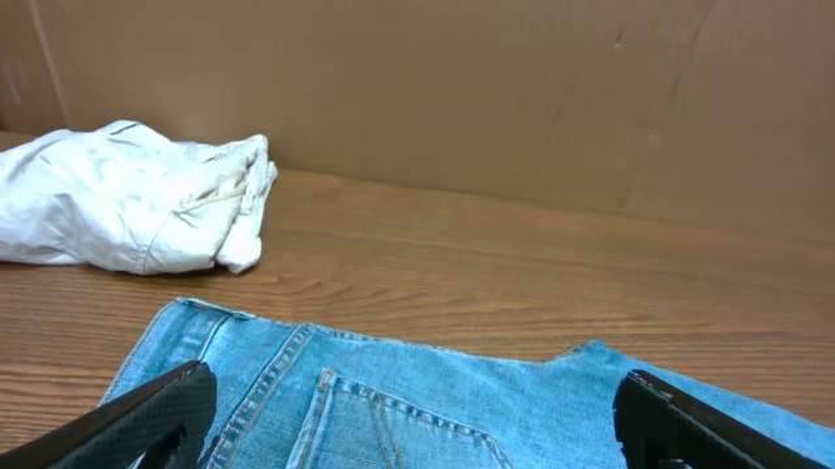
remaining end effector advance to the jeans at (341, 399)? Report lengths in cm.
around 12.7 cm
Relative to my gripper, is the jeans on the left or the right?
left
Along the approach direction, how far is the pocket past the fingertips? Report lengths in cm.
around 10.6 cm
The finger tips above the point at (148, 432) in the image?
yes
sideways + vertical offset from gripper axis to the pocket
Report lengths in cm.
left by 3.2 cm, down by 14.5 cm
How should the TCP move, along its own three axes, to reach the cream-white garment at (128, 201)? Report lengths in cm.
left by 25.2 cm, down by 6.0 cm, forward by 26.6 cm
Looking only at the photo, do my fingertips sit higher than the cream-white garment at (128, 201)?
no
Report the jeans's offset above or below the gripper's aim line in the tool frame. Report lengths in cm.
down by 14.2 cm
